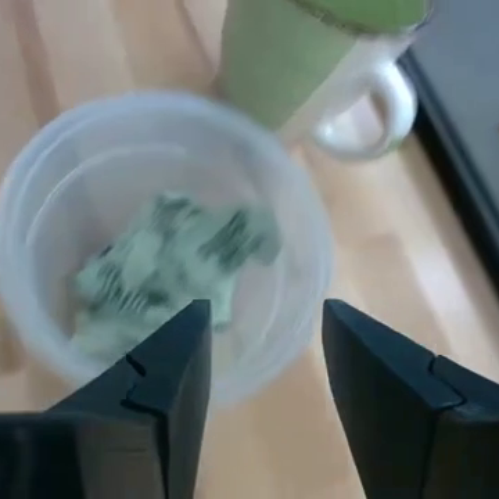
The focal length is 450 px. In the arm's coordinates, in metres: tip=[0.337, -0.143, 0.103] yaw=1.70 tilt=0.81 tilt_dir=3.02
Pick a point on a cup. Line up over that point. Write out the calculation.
Cup: at (157, 237)
Going straight down, the gripper lands at: (238, 352)
Error right in the image ≈ -0.025 m
Error up in the image ≈ 0.054 m
Image right, in the arm's axes = (cos(yaw), sin(yaw)) = (cos(1.70), sin(1.70)) = (-0.129, 0.992)
Image up, in the arm's axes = (-sin(yaw), cos(yaw)) = (-0.992, -0.129)
Move = error right × image right + error up × image up = -0.025 × (-0.129, 0.992) + 0.054 × (-0.992, -0.129) = (-0.050, -0.032) m
New position = tip + move = (0.337, -0.143) + (-0.050, -0.032) = (0.287, -0.175) m
Distance to move = √((-0.050)² + (-0.032)²) = 0.059 m
Lined up to begin with (within 0.02 m)? 0.059 ≥ 0.02, so no
